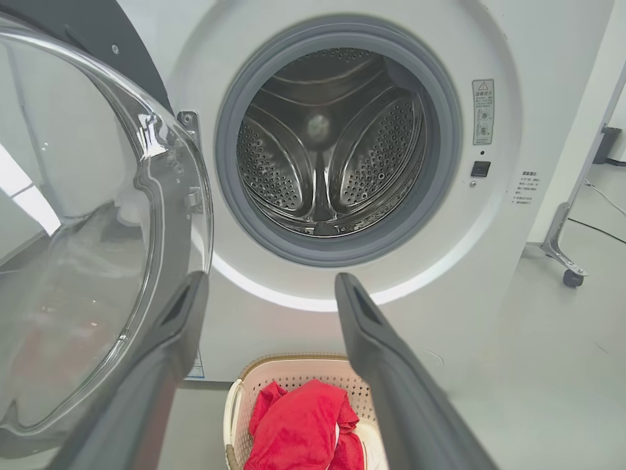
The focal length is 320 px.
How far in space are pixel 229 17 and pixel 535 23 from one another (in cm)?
33.2

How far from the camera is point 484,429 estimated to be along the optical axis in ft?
2.063

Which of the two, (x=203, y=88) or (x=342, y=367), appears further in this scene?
(x=342, y=367)

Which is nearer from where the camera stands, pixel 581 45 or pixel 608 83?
pixel 581 45

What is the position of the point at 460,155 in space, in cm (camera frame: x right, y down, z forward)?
(19.1, -10.2, 43.9)

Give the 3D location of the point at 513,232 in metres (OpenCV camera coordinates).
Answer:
(0.276, -0.003, 0.469)

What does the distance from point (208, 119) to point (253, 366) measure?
1.204 ft

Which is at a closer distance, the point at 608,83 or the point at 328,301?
the point at 328,301

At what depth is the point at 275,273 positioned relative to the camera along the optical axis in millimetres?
499

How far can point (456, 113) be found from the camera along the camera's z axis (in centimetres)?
41.1

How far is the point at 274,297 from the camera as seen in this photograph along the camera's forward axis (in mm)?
500

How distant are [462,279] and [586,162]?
2.788 ft

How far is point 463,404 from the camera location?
673mm

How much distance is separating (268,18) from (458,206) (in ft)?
1.113

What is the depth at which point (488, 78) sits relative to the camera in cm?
39.2

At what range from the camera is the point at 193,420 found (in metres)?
0.523

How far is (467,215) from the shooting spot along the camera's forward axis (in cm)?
47.2
